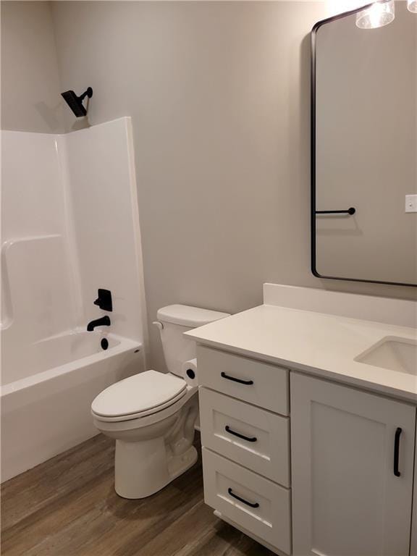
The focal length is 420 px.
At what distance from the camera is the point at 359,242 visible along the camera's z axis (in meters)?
1.56

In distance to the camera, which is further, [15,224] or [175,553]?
[15,224]

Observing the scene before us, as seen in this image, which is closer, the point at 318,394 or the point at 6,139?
the point at 318,394

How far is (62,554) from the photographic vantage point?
5.24 ft

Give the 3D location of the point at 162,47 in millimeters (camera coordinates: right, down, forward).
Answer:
(-229, -1151, 2090)

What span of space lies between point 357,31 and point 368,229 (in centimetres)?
68

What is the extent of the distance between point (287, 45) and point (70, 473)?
2.17 meters

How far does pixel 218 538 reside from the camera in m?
1.62

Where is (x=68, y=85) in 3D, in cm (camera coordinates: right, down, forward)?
(-91, -125, 273)

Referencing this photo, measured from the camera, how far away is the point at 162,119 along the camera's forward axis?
7.16 ft

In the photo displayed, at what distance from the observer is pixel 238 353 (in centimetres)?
138

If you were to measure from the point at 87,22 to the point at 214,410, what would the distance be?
90.9 inches

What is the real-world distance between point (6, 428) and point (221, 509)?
1.12 metres

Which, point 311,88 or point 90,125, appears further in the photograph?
point 90,125

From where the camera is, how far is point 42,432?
2.15 metres

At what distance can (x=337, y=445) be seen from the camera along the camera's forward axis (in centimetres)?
118

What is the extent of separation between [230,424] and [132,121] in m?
1.71

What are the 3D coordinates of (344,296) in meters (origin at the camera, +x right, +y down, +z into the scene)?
(0.53, 0.07, 1.62)

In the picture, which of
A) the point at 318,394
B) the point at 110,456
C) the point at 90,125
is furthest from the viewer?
the point at 90,125

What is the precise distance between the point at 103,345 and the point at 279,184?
158 cm

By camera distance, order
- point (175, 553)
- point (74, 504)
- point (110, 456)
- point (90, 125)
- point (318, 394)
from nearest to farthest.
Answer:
point (318, 394), point (175, 553), point (74, 504), point (110, 456), point (90, 125)

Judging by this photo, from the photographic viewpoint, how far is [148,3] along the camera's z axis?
6.88 feet

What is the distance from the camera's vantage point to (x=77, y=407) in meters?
2.28
